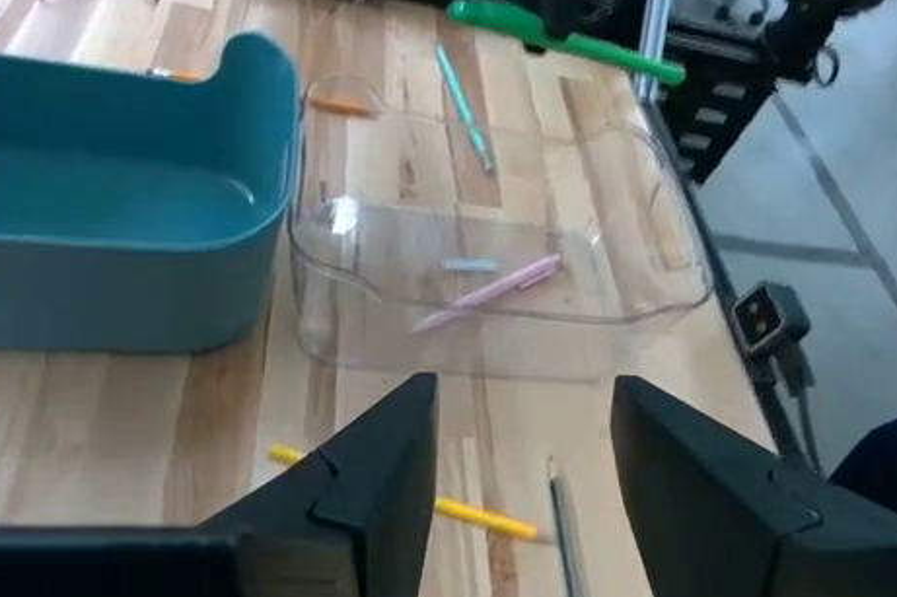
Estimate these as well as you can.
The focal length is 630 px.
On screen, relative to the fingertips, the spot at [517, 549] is lower.
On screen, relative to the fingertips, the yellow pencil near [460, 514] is lower.
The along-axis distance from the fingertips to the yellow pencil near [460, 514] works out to 0.20 m.
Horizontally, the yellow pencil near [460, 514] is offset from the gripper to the left.
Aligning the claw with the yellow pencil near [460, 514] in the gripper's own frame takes 0.02 m to the left and 0.19 m down.
